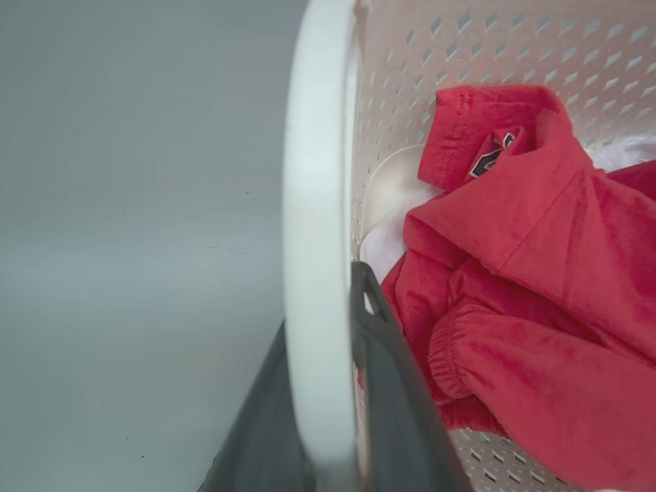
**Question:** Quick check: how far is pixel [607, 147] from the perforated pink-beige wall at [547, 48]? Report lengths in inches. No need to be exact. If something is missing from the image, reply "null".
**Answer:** ~4 inches.

